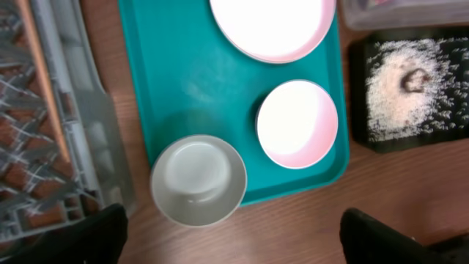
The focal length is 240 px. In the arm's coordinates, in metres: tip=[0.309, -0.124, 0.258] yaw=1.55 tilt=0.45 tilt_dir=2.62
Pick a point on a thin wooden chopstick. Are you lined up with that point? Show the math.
Thin wooden chopstick: at (56, 120)
Spot straight below the gripper: (194, 146)
Gap right in the image ≈ -0.169 m
Gap up in the image ≈ 0.034 m
Image right, in the arm's axes = (cos(yaw), sin(yaw)) = (cos(1.55), sin(1.55)) = (0.021, 1.000)
Image up, in the arm's axes = (-sin(yaw), cos(yaw)) = (-1.000, 0.021)
Move = gap right · image right + gap up · image up = -0.169 · (0.021, 1.000) + 0.034 · (-1.000, 0.021) = (-0.038, -0.168) m
Goal = tip + move = (0.309, -0.124) + (-0.038, -0.168) = (0.271, -0.292) m
Distance to move = √((-0.038)² + (-0.168)²) = 0.172 m
Lined up (within 0.02 m)? 0.172 ≥ 0.02, so no
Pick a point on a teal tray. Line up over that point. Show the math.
Teal tray: at (202, 85)
Spot straight below the gripper: (194, 146)
Gap right in the image ≈ 0.011 m
Gap up in the image ≈ 0.084 m
Image right, in the arm's axes = (cos(yaw), sin(yaw)) = (cos(1.55), sin(1.55)) = (0.021, 1.000)
Image up, in the arm's axes = (-sin(yaw), cos(yaw)) = (-1.000, 0.021)
Move = gap right · image right + gap up · image up = 0.011 · (0.021, 1.000) + 0.084 · (-1.000, 0.021) = (-0.084, 0.013) m
Goal = tip + move = (0.309, -0.124) + (-0.084, 0.013) = (0.225, -0.111) m
Distance to move = √((-0.084)² + 0.013²) = 0.085 m
Lined up before the move (within 0.02 m)? 0.085 ≥ 0.02, so no
